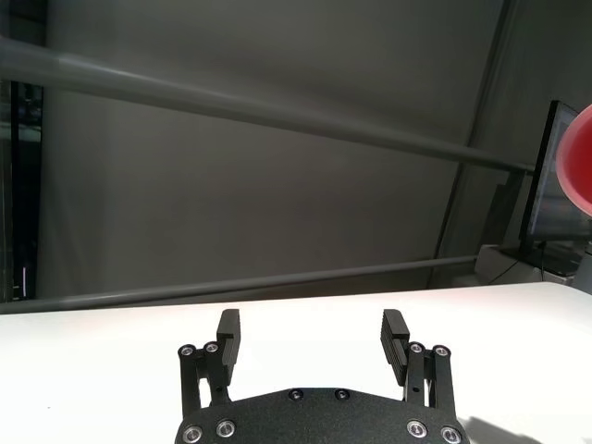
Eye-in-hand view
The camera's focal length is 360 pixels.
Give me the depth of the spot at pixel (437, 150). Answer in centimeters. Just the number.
92.8
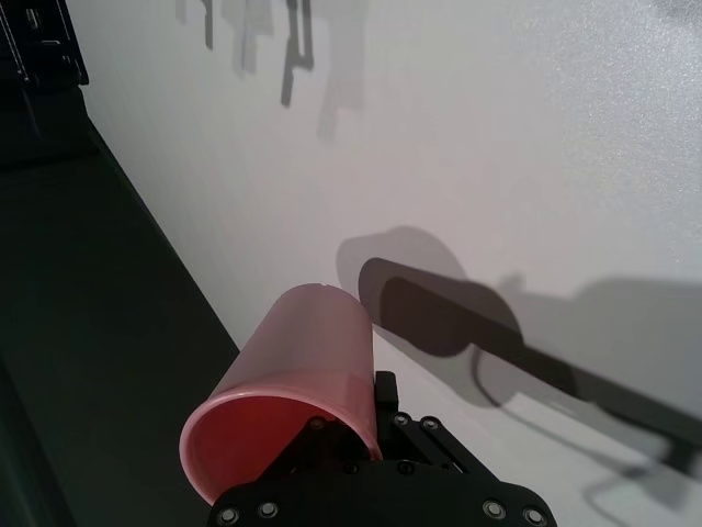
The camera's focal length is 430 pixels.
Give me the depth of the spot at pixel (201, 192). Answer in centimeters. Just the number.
37.3
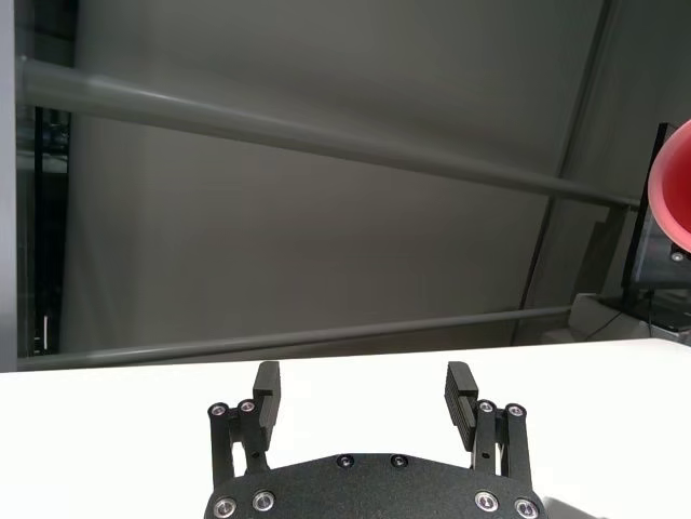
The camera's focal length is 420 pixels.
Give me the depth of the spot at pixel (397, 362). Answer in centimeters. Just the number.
46.8
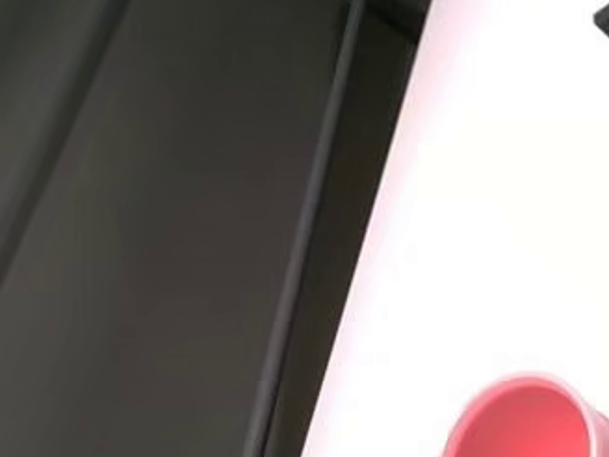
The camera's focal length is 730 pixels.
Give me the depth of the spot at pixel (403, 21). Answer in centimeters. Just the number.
153.5
